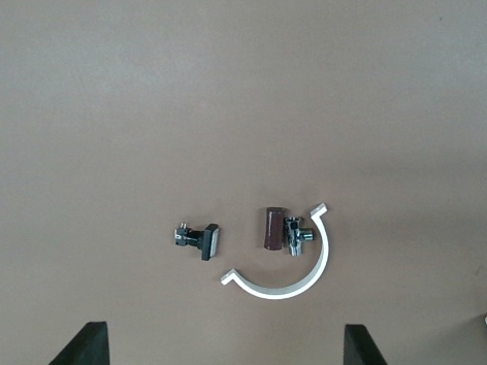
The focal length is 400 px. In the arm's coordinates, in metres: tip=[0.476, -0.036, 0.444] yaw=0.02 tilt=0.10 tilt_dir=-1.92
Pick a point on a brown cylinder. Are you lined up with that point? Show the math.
Brown cylinder: pixel (273, 239)
Where the gripper would land: (254, 183)
Offset right in the picture ≈ 0.028 m
Offset up in the picture ≈ -0.082 m
Picture right, in the arm's axes = (cos(yaw), sin(yaw)) = (cos(0.02), sin(0.02)) = (1.000, 0.020)
Picture up, in the arm's axes = (-sin(yaw), cos(yaw)) = (-0.020, 1.000)
Move = offset right · picture right + offset up · picture up = 0.028 · (1.000, 0.020) + (-0.082) · (-0.020, 1.000) = (0.030, -0.081) m
New position = tip + move = (0.476, -0.036) + (0.030, -0.081) = (0.506, -0.117) m
Length of the move = √(0.030² + (-0.081)²) = 0.086 m
Lined up (within 0.02 m)? 0.086 ≥ 0.02, so no
